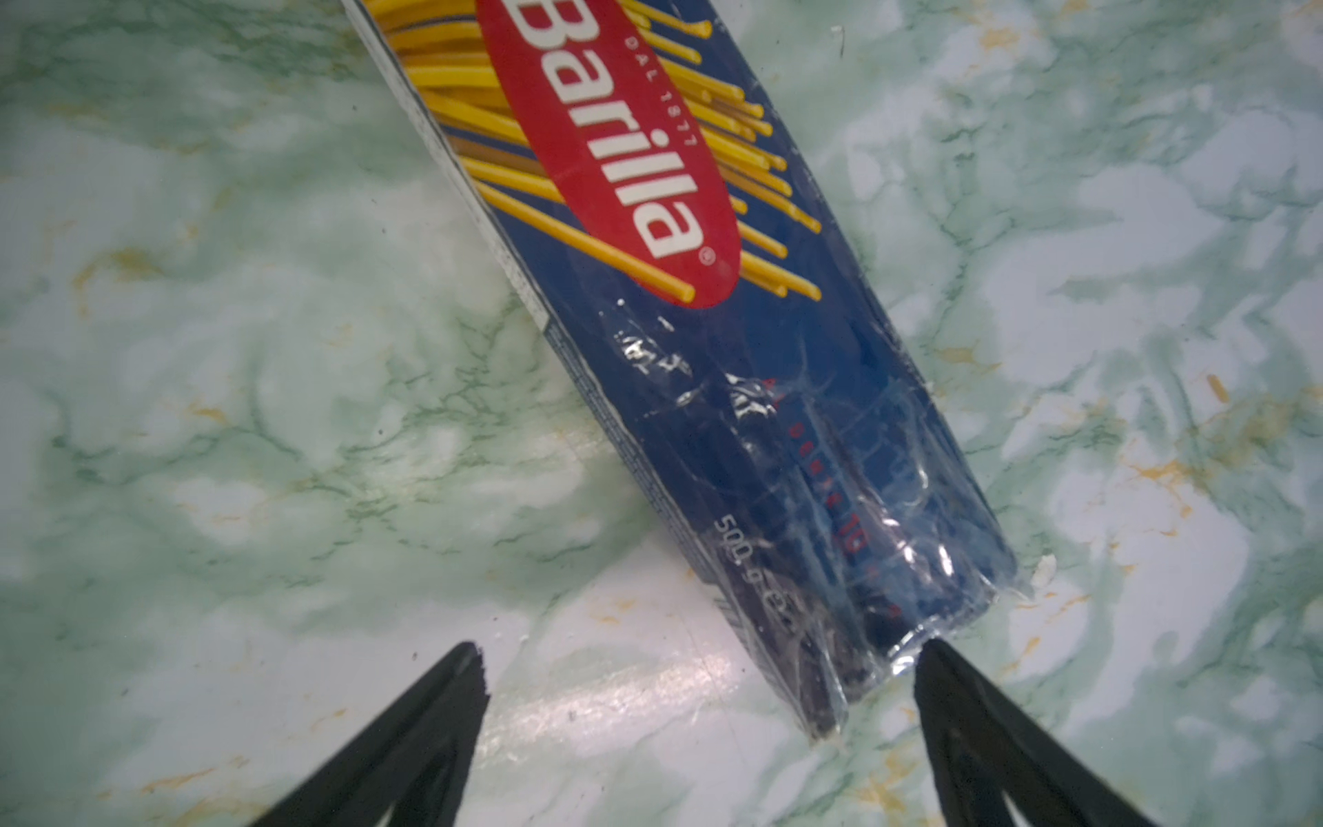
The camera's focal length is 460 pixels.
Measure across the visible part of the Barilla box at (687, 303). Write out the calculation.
Physical size ≈ 6.9 cm
Edge pixels: (570, 376), (832, 214)
Apparent size = √((832 − 570)² + (376 − 214)²) = 308 px
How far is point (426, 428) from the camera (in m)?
0.130
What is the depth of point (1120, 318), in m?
0.150
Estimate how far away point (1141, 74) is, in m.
0.151
